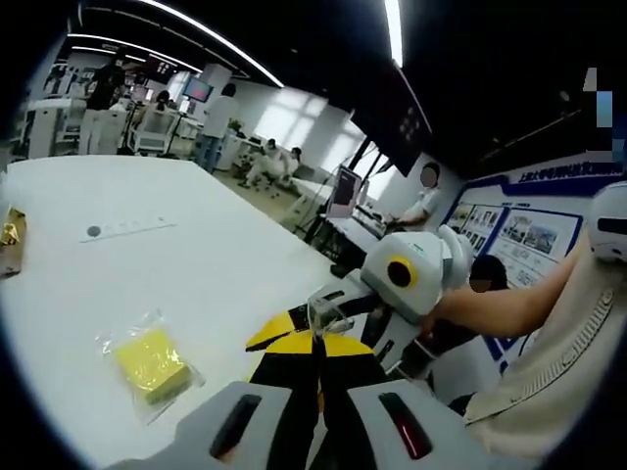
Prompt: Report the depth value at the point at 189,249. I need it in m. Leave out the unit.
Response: 0.438

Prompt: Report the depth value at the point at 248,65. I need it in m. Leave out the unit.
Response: 4.181

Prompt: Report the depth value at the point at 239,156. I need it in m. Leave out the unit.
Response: 4.132

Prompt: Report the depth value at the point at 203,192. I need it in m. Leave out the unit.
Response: 0.750

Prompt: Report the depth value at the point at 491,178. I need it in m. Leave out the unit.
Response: 2.363

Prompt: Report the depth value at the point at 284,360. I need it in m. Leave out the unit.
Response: 0.074

